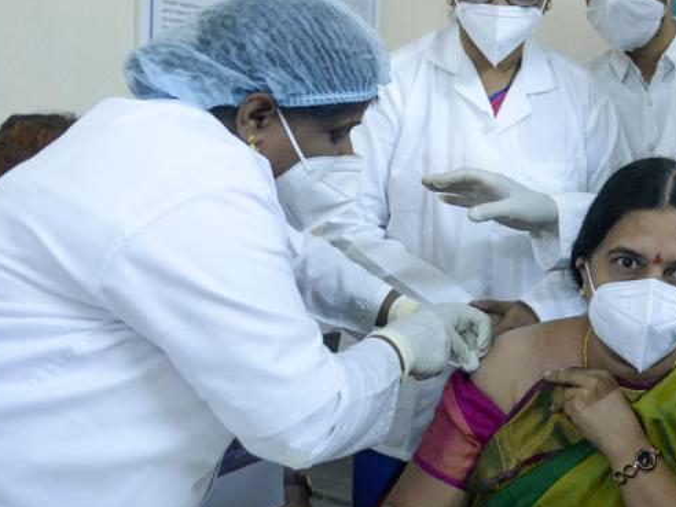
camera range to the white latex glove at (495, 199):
144.8 cm
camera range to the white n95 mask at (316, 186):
115.9 cm
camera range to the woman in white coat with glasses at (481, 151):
160.0 cm
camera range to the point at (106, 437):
98.4 cm
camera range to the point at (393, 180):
160.5 cm
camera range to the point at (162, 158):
96.8 cm
